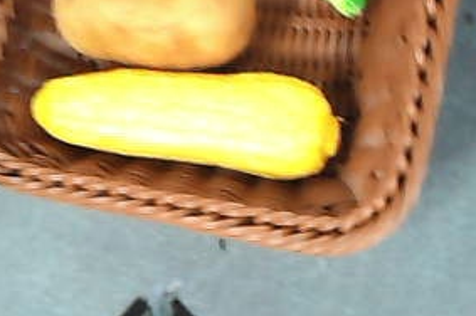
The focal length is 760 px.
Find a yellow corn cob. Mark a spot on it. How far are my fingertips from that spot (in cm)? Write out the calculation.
Where the fingertips would meet: pixel (165, 313), depth ≈ 13.4 cm
Yellow corn cob: pixel (259, 123), depth ≈ 30.1 cm
Forward = object depth − fingertip depth = 30.1 − 13.4 = 16.7 cm
Right of the fingertips ≈ 3.7 cm
Down from the fingertips ≈ -4.3 cm
Total distance = √(forward² + right² + down²) = √(16.7² + 3.7² + (-4.3)²) = 17.6 cm
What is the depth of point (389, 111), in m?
0.288
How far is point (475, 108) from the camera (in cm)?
33.0
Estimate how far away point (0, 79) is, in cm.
33.3
